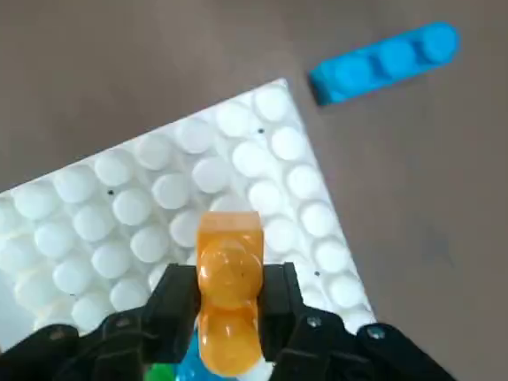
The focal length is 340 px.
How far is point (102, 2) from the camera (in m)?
0.266
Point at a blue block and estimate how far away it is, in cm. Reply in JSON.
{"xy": [379, 64], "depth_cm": 23.6}
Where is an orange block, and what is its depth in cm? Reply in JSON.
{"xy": [229, 237], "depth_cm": 12.9}
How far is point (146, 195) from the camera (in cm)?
25.6
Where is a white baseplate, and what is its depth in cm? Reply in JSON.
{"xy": [86, 235], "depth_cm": 25.3}
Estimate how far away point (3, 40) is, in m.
0.264
